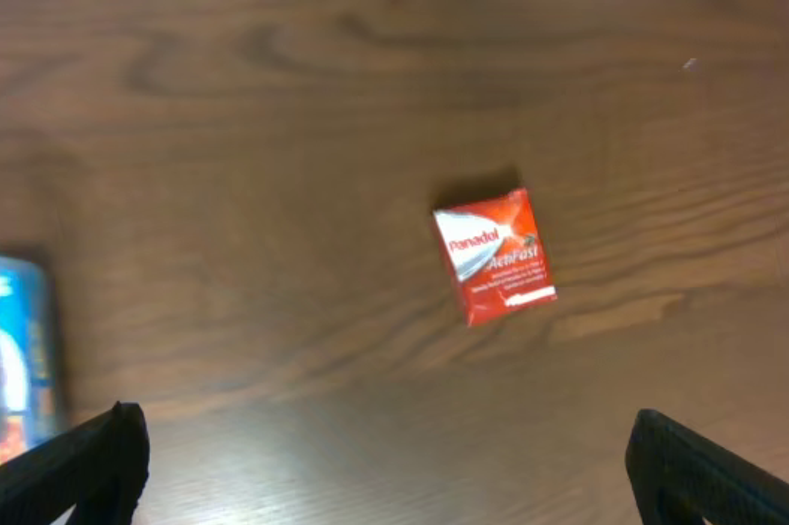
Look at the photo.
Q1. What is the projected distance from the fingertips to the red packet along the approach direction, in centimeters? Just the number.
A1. 25.5

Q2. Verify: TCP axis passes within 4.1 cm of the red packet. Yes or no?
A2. no

